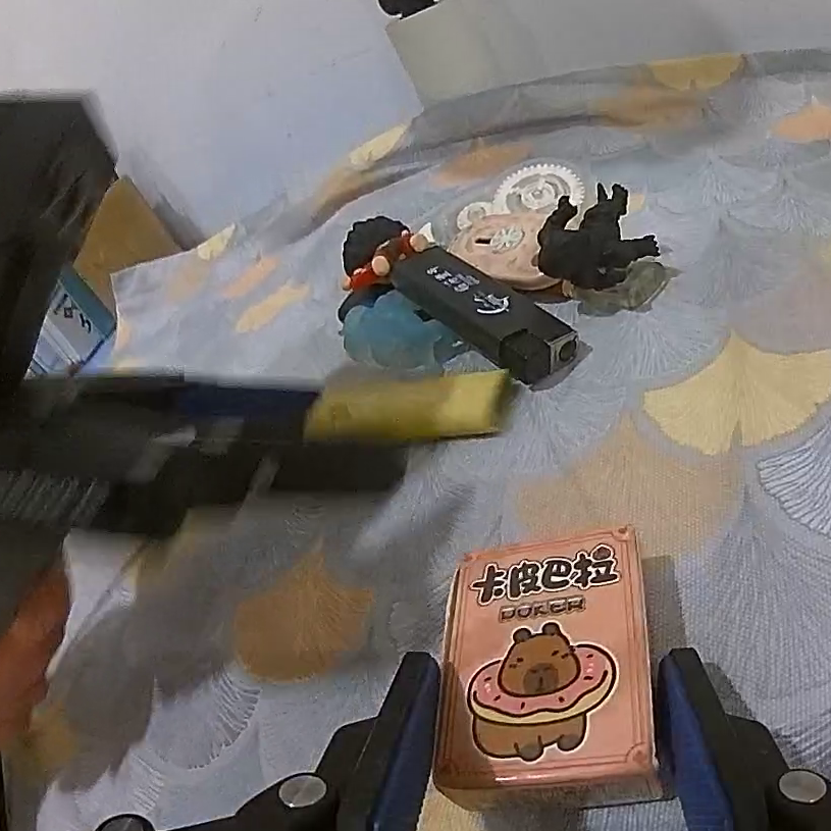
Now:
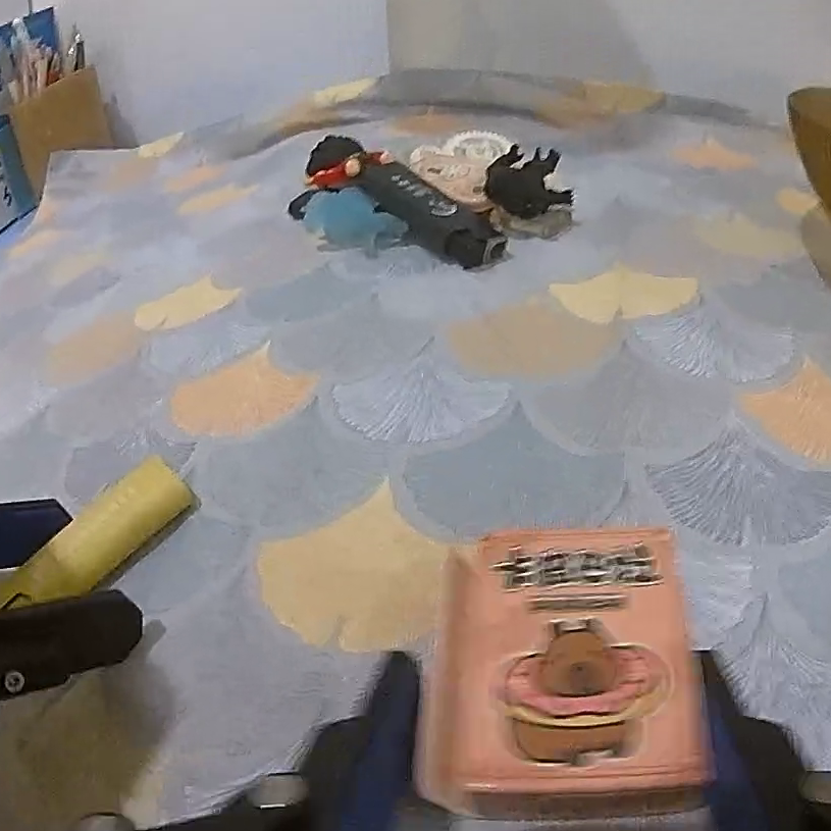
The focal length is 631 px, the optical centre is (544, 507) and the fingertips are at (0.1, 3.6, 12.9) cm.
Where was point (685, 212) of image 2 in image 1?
[807, 224]
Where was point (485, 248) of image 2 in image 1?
[551, 353]
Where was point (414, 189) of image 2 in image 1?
[456, 281]
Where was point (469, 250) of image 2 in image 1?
[529, 360]
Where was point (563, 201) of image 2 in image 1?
[646, 251]
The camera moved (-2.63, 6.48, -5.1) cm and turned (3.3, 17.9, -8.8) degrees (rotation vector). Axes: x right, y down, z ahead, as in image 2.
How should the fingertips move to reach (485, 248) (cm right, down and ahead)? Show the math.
Match in image 1: (551, 353)
Lens distortion: too large to triangulate
Depth by eye: about 24.0 cm
Right of the camera: about -2.4 cm
Down from the camera: about -10.5 cm
From the fingertips = (right, down, depth) - fingertips = (-2.4, -10.5, 24.0) - (0.1, 3.6, 12.9) = (-2.5, -14.1, 11.1) cm
Is that point where the fingertips would close? no
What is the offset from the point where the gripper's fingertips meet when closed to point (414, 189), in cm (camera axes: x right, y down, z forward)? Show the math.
Match in image 1: (456, 281)
Lens distortion: too large to triangulate
Depth by eye: about 24.9 cm
Right of the camera: about -5.7 cm
Down from the camera: about -14.1 cm
From the fingertips = (right, down, depth) - fingertips = (-5.7, -14.1, 24.9) - (0.1, 3.6, 12.9) = (-5.8, -17.7, 12.0) cm
Is that point where the fingertips would close? no
